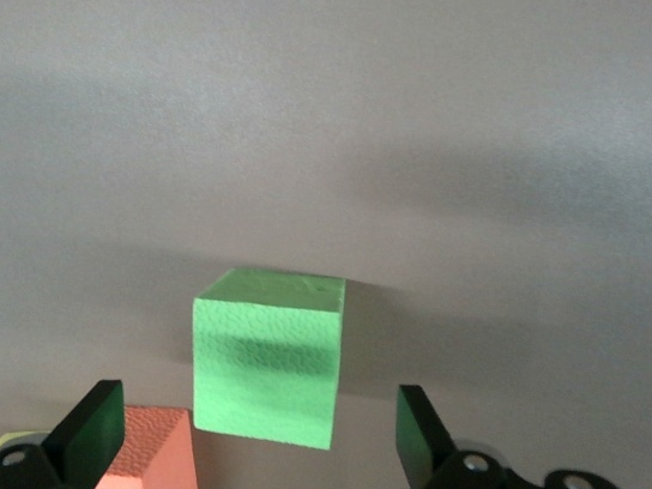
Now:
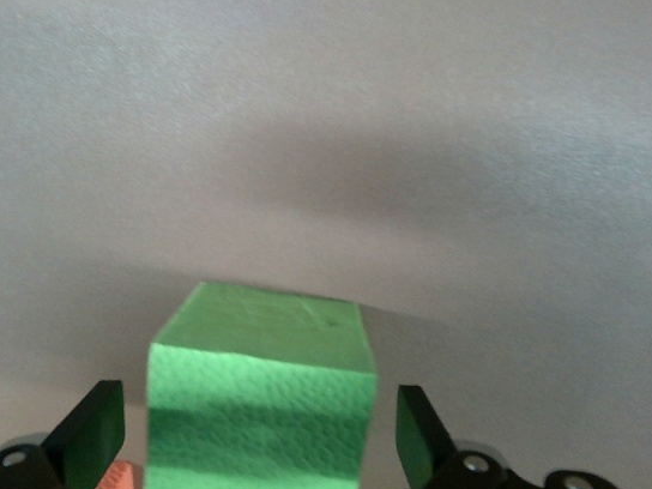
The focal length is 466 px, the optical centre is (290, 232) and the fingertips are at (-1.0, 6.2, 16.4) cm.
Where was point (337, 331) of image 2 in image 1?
[322, 293]
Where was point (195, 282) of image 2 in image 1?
[227, 268]
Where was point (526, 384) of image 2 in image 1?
[478, 337]
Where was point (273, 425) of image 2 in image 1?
[274, 350]
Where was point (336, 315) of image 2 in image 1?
[325, 285]
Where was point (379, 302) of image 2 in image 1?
[362, 277]
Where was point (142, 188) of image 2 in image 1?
[186, 203]
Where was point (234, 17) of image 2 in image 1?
[243, 81]
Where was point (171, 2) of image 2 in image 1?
[201, 75]
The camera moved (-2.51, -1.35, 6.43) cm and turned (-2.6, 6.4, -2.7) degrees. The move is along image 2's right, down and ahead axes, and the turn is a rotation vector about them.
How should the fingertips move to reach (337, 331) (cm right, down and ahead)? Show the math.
Same point in image 1: (322, 293)
Lens distortion: small
Without the rotation = (322, 293) rotated by (2.6, -6.4, 2.7) degrees = (267, 272)
Parallax in x = 267 - 337 = -70 px
Pixels from centre = 267 - 290 = -23 px
Depth = (focal length * move right - pixels from centre * move ahead) / parallax = (466 * (-2.51) - (-23) * 6.43) / (-70) = (-1169.66 - (-147.89)) / (-70) = -1021.77 / (-70) = 14.6 cm
Right of the camera = (x - centre x) * depth / focal length = (337 - 290) * 14.6 / 466 = 1.5 cm
Down from the camera = (y - centre y) * depth / focal length = (331 - 232) * 14.6 / 466 = 3.1 cm
Offset = (right, down, depth) - fingertips = (1.5, 3.1, 14.6) - (-1.0, 6.2, 16.4) = (2.5, -3.1, -1.8) cm
Would closing now pinch that exact spot? no
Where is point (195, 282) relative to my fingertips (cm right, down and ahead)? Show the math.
Same point in image 1: (227, 268)
Lens distortion: small
Without the rotation = (227, 268) rotated by (2.6, -6.4, 2.7) degrees = (172, 243)
Parallax in y = 243 - 282 = -39 px
Pixels from centre = 243 - 232 = 11 px
Depth = (focal length * move down - pixels from centre * move ahead) / parallax = (466 * (-1.35) - 11 * 6.43) / (-39) = (-629.1 - 70.73) / (-39) = -699.83 / (-39) = 17.9 cm
Right of the camera = (x - centre x) * depth / focal length = (195 - 290) * 17.9 / 466 = -3.6 cm
Down from the camera = (y - centre y) * depth / focal length = (282 - 232) * 17.9 / 466 = 1.9 cm
Offset = (right, down, depth) - fingertips = (-3.6, 1.9, 17.9) - (-1.0, 6.2, 16.4) = (-2.6, -4.3, 1.5) cm
Would closing now pinch that exact spot? no
